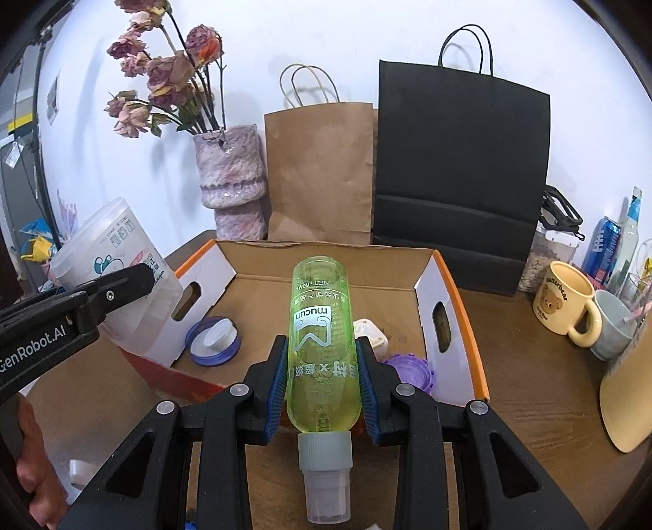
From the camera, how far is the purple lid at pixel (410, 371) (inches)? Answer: I'd estimate 8.2 in.
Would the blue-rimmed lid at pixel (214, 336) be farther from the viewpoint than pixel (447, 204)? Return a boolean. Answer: False
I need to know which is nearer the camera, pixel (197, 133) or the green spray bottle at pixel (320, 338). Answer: That would be the green spray bottle at pixel (320, 338).
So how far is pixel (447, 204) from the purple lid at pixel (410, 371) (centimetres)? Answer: My estimate is 22.4 cm.
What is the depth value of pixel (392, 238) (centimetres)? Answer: The depth is 35.2 cm.
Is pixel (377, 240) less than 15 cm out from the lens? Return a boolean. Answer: False
